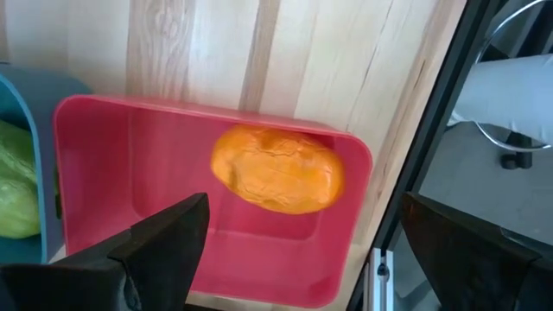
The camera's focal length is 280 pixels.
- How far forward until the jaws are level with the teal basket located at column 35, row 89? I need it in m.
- 0.058 m
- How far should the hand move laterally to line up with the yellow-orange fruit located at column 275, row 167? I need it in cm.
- left by 1.3 cm
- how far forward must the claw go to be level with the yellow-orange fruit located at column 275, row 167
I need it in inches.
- 2.5 in
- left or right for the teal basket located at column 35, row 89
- left
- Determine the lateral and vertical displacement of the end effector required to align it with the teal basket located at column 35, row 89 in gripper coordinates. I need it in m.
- left by 0.143 m / up by 0.039 m
